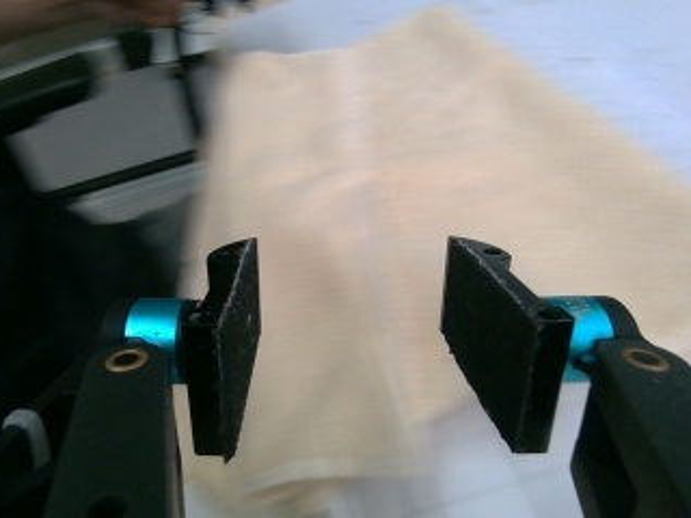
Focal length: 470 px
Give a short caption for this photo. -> A black gripper with blue bands faces a beige cloth spread over a pale surface.
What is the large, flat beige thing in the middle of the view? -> It is a piece of cloth that looks like a towel.
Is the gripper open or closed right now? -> It is open.
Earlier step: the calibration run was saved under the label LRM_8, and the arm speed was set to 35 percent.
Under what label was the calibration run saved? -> The calibration run was saved under the label LRM_8.
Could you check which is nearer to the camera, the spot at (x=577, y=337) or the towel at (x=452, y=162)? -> the spot at (x=577, y=337)
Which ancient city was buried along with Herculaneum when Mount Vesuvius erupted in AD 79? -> Pompeii was buried in that eruption.
